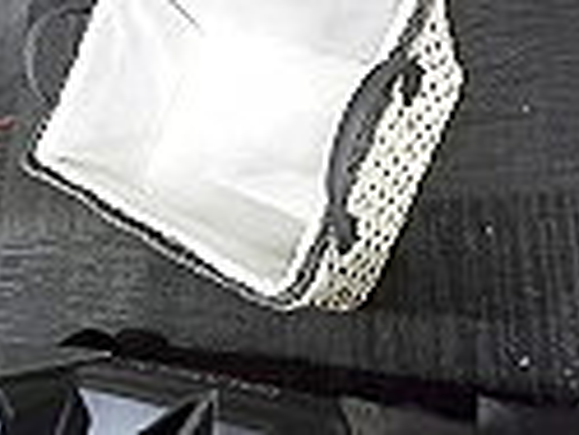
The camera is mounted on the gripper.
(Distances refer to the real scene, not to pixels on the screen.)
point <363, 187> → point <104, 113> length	0.358 meters.
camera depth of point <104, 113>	0.502 meters.
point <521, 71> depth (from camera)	0.414 meters.
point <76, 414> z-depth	0.305 meters.
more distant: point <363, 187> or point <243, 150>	Point <243, 150>.
